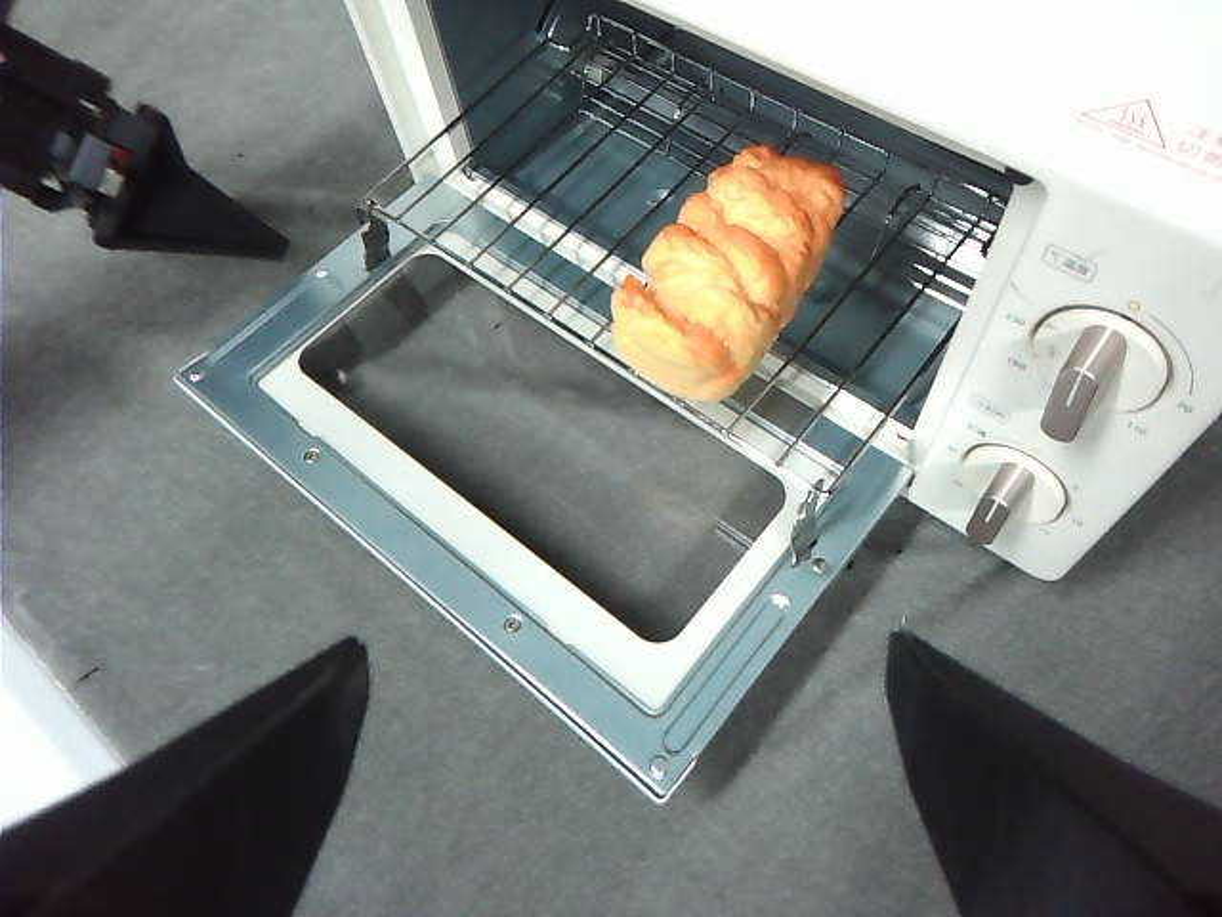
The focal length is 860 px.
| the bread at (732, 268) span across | 5.5 centimetres |
